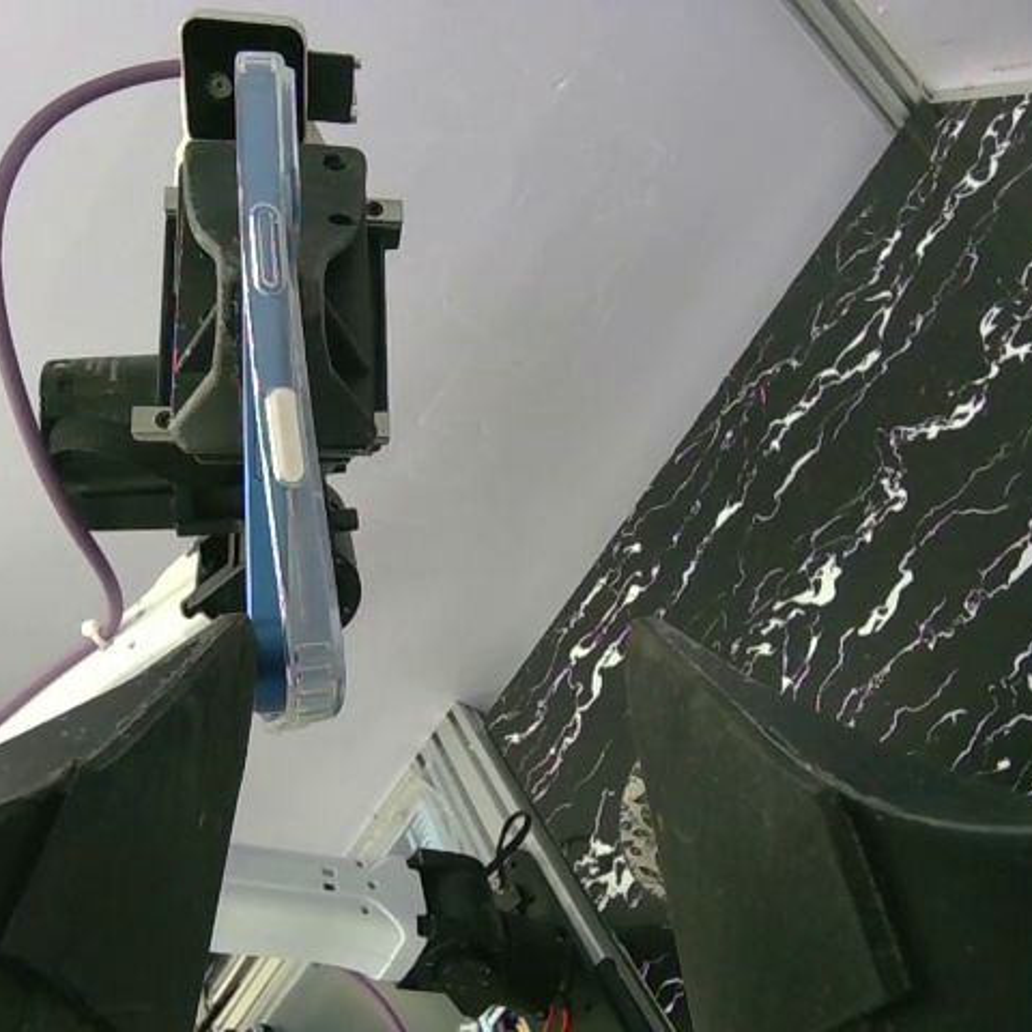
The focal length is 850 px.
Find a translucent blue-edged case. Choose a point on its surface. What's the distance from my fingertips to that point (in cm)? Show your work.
Where the fingertips would meet: pixel (441, 635), depth: about 14.9 cm
Translucent blue-edged case: pixel (293, 590), depth: about 15.3 cm
Ahead = object depth - fingertip depth = 15.3 - 14.9 = 0.4 cm
Right of the fingertips: about -2.7 cm
Down from the fingertips: about -0.8 cm
Total distance = sqrt(ahead^2 + right^2 + down^2) = sqrt(0.4^2 + (-2.7)^2 + (-0.8)^2) = 2.8 cm
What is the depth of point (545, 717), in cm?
77.5
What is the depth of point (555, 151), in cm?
71.6
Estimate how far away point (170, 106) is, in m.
0.62
